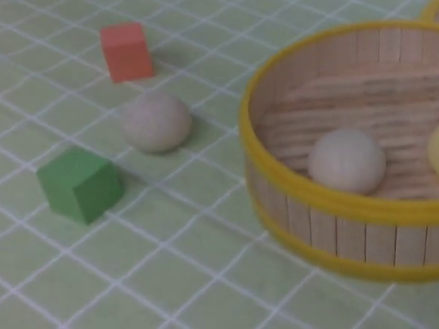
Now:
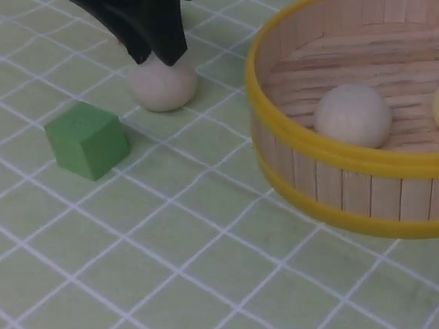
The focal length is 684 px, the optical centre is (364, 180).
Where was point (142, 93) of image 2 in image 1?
[135, 134]
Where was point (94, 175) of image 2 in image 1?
[87, 219]
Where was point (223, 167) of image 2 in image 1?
[217, 209]
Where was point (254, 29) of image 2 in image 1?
[249, 67]
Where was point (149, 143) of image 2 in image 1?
[143, 185]
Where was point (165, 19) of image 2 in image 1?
moved
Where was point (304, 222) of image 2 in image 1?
[298, 266]
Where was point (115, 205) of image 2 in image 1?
[108, 250]
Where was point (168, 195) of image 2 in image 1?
[161, 239]
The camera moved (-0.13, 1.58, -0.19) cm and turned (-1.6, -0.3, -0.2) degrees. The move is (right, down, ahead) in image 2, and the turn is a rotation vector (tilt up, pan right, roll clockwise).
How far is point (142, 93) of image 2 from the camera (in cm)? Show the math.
Match in image 1: (135, 134)
Lens distortion: small
Without the rotation = (135, 134) rotated by (1.6, 0.3, 0.2) degrees = (139, 114)
Parallax in y = 114 − 93 = 21 px
Pixels from centre = 114 − 180 = -66 px
Depth = (focal length × move down − pixels from centre × move ahead) ÷ parallax = (684 × 1.58 − (-66) × (-0.19)) ÷ 21 = (1080.72 − 12.54) ÷ 21 = 1068.18 ÷ 21 = 50.9 cm
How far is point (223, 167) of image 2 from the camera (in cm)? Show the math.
Match in image 1: (217, 209)
Lens distortion: small
Without the rotation = (217, 209) rotated by (1.6, 0.3, 0.2) degrees = (221, 189)
Parallax in y = 189 − 167 = 22 px
Pixels from centre = 189 − 180 = 9 px
Depth = (focal length × move down − pixels from centre × move ahead) ÷ parallax = (684 × 1.58 − 9 × (-0.19)) ÷ 22 = (1080.72 − (-1.71)) ÷ 22 = 1082.43 ÷ 22 = 49.2 cm
